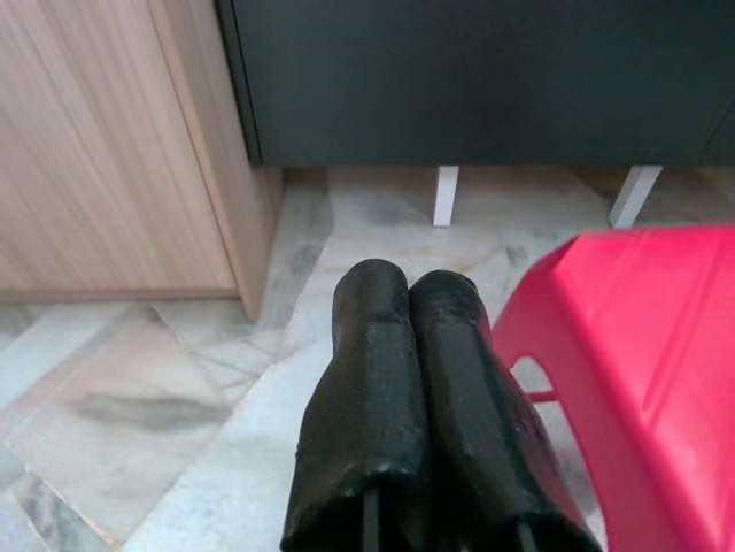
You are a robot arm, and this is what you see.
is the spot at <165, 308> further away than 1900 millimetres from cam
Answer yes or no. No
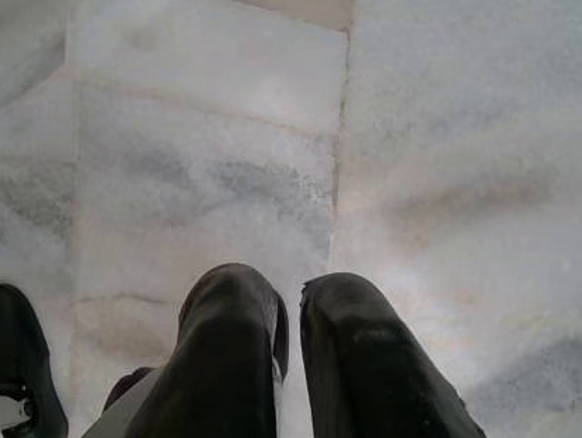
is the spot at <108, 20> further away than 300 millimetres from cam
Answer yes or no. Yes
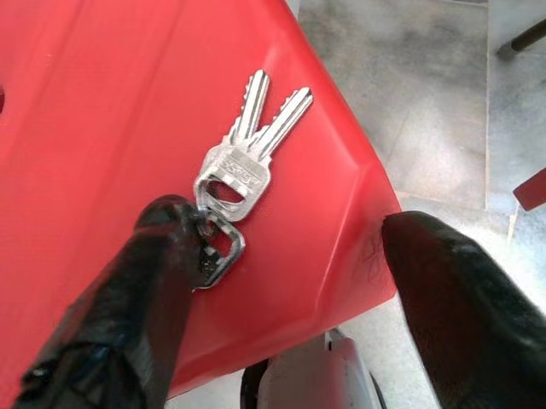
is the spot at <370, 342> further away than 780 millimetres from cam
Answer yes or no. No
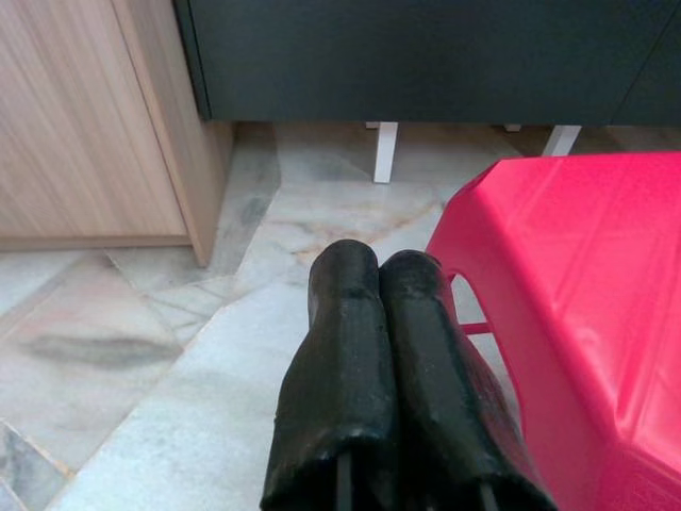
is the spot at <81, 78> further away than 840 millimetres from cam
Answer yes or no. No
